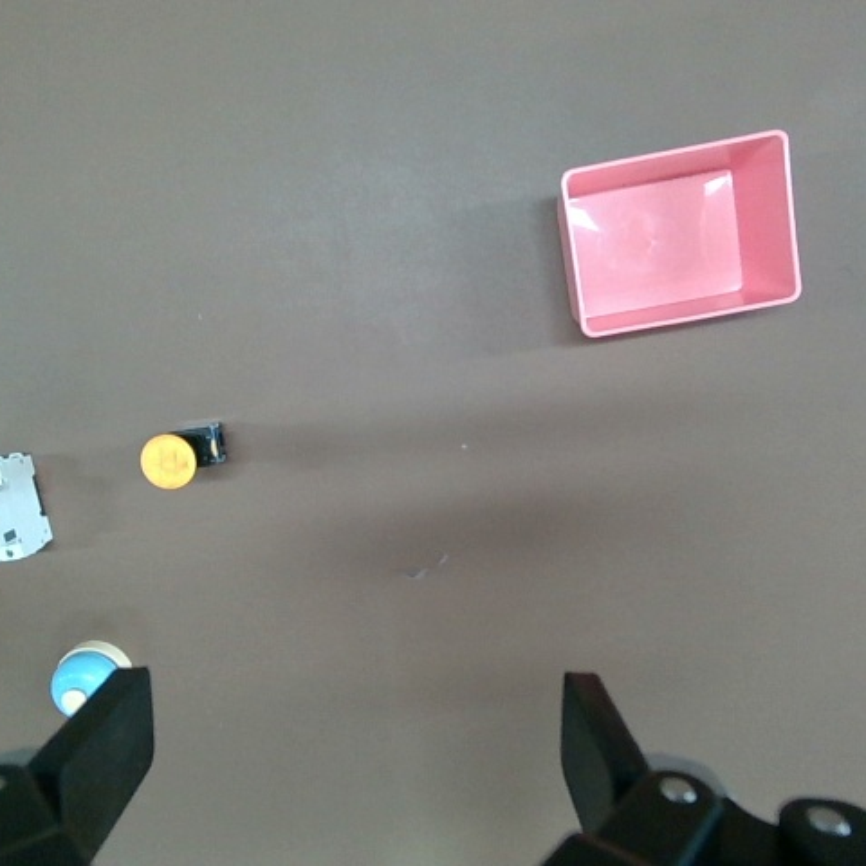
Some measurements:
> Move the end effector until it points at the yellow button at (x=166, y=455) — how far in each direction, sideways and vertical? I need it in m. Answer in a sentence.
The horizontal and vertical correction to target the yellow button at (x=166, y=455) is 0.156 m left and 0.008 m up.
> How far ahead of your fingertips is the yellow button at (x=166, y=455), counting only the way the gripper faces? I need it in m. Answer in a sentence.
Measured along the approach axis, the fingertips are short of the yellow button at (x=166, y=455) by 0.327 m.
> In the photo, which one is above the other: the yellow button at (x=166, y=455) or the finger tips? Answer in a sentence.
The yellow button at (x=166, y=455) appears above the finger tips in the photo.
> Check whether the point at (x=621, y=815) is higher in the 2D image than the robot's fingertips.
No.
